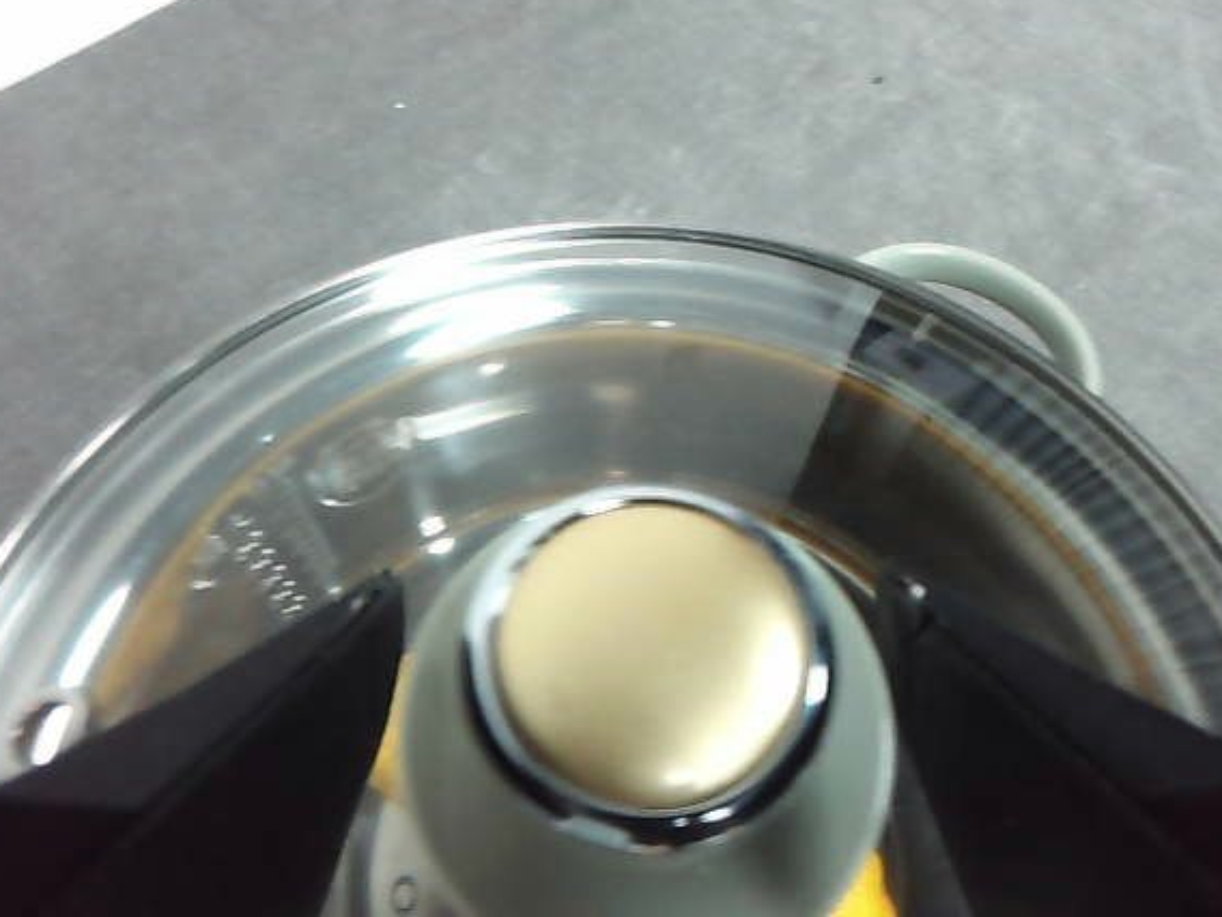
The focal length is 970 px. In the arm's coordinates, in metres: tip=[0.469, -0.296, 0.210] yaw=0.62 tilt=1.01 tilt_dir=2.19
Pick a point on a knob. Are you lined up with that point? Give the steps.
Knob: at (650, 687)
Where the gripper would land if lowered vertically: (639, 599)
Offset right in the image ≈ 0.002 m
Offset up in the image ≈ -0.015 m
Image right, in the arm's axes = (cos(yaw), sin(yaw)) = (cos(0.62), sin(0.62)) = (0.814, 0.581)
Image up, in the arm's axes = (-sin(yaw), cos(yaw)) = (-0.581, 0.814)
Move = offset right × image right + offset up × image up = 0.002 × (0.814, 0.581) + (-0.015) × (-0.581, 0.814) = (0.010, -0.011) m
New position = tip + move = (0.469, -0.296) + (0.010, -0.011) = (0.479, -0.307) m
Length of the move = √(0.010² + (-0.011)²) = 0.015 m
Lined up (within 0.02 m)? 0.015 < 0.02, so yes
